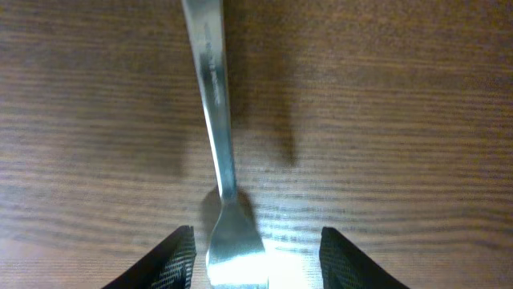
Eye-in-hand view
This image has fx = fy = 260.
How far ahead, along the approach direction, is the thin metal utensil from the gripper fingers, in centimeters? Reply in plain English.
Projected onto the approach axis, the distance from the fingertips to the thin metal utensil comes to 1.0 cm.

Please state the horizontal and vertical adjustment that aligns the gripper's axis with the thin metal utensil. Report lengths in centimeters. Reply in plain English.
To point right at the thin metal utensil, I need to shift 0.7 cm to the left and 2.5 cm down.

